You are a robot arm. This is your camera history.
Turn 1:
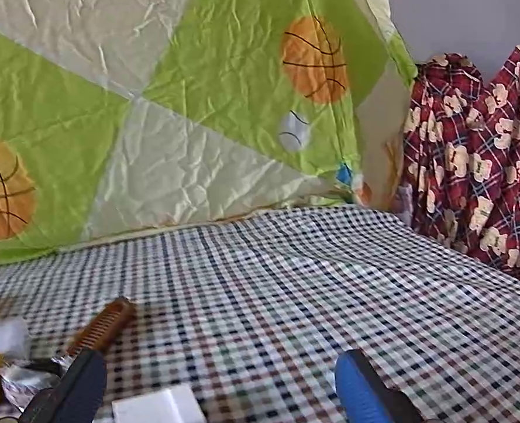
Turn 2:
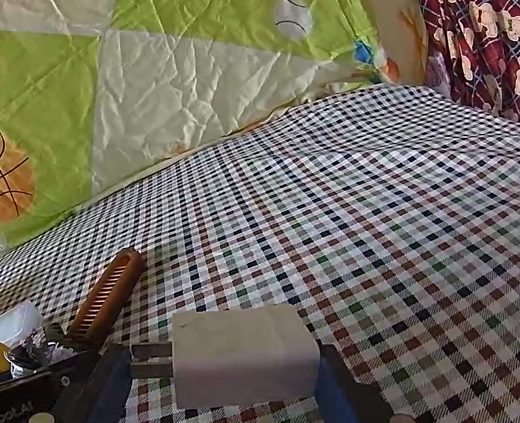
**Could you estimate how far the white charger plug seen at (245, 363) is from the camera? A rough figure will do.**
~10 cm

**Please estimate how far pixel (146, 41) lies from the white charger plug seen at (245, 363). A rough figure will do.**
~43 cm

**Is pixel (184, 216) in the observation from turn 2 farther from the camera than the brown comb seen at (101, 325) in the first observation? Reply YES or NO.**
YES

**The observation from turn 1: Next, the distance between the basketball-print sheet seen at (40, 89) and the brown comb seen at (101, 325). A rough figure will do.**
~35 cm

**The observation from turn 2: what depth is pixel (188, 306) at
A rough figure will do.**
~22 cm

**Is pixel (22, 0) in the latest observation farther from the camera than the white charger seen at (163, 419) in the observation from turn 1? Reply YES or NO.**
YES

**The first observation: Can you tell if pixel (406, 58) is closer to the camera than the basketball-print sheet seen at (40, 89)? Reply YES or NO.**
NO

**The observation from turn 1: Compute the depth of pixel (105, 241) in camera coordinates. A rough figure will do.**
~50 cm

